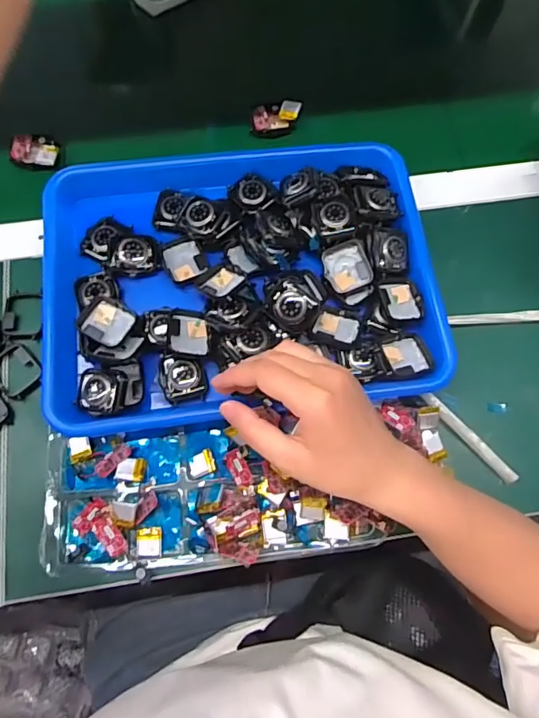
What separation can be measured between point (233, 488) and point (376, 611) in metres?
0.190

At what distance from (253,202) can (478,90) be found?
1.528 metres

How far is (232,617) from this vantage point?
1.760ft

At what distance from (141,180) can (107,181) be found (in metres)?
0.033

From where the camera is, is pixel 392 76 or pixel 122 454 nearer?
pixel 122 454

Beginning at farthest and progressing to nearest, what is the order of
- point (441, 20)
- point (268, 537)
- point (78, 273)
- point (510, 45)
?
1. point (441, 20)
2. point (510, 45)
3. point (78, 273)
4. point (268, 537)

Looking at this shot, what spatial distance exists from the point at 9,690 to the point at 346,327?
2.803 ft

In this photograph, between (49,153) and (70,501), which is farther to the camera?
(49,153)

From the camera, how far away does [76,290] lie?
16.89 inches

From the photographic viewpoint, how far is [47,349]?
15.64 inches

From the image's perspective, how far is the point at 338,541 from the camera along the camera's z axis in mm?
377

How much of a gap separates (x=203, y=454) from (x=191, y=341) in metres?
0.093

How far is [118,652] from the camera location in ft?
1.740

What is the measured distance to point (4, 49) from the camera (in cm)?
15.9

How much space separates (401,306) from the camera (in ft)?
1.374

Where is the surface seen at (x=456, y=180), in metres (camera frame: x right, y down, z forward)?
(0.184, -0.175, 0.486)

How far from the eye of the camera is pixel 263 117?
1.659ft

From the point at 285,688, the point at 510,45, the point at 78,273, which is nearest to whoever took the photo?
the point at 285,688

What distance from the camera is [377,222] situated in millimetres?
429

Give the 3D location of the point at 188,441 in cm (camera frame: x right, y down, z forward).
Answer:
(-6.7, 6.9, 41.1)

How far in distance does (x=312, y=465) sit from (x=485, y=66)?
5.487 ft

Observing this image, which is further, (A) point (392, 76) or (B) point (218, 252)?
(A) point (392, 76)

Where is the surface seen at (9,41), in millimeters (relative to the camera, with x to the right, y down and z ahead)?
(-83, -101, 158)
